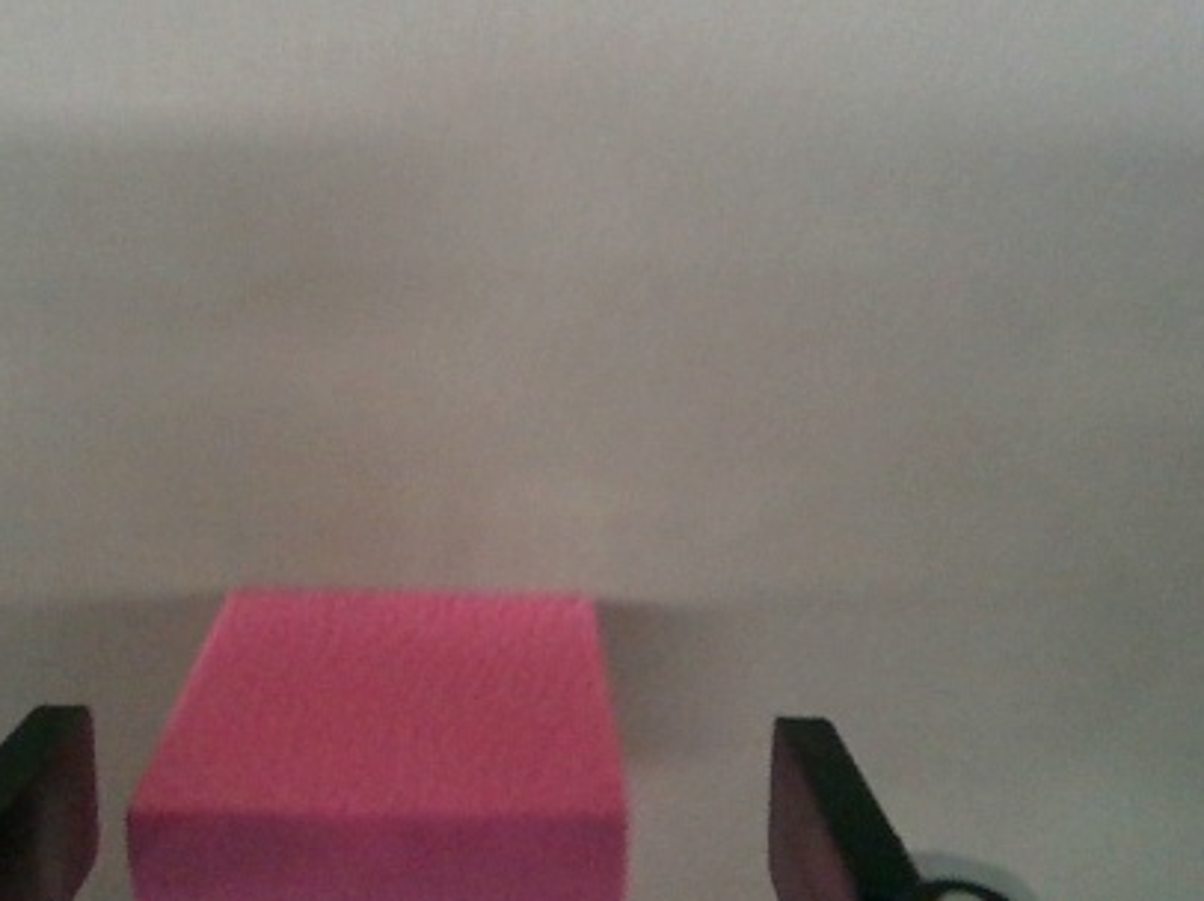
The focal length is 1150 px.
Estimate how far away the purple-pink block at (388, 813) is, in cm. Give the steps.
Physical size ~ 5.5 cm
Edges: (131, 813), (624, 813)
Size in the image = 624 - 131 = 493 px
Depth = focal length * physical size / size in the image = 1150 * 5.5 / 493 = 12.8 cm
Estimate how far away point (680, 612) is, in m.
0.189
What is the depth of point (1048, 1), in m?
0.158
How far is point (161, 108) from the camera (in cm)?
15.9
